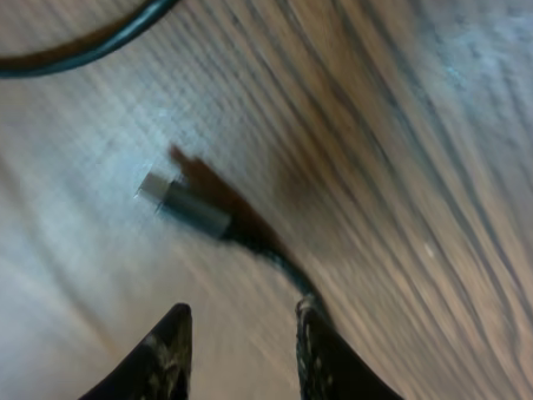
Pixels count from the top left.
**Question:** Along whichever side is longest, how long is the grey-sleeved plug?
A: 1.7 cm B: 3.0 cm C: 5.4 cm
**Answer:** B

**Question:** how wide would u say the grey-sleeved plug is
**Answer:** 1.0 cm

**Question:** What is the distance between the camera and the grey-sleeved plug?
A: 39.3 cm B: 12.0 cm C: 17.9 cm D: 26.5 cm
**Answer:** B

